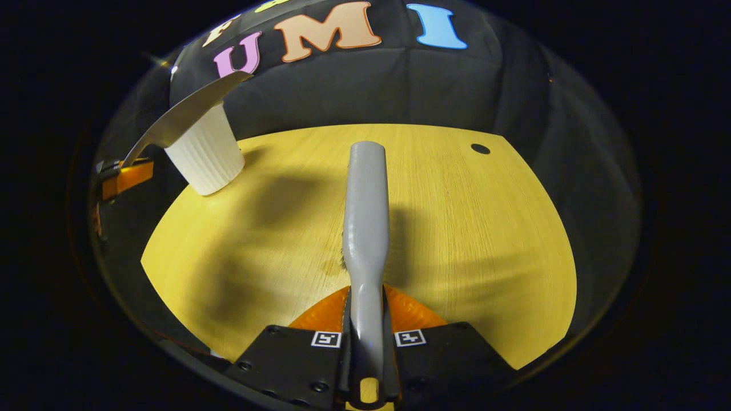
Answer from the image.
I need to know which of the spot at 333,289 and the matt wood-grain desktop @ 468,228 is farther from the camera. matt wood-grain desktop @ 468,228
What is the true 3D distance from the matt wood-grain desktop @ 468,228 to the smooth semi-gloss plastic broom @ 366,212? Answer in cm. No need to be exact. 16
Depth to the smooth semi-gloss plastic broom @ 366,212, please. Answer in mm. 117
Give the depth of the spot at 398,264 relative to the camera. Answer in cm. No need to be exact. 19
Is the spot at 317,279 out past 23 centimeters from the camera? No.
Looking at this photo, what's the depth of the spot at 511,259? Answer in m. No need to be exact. 0.17
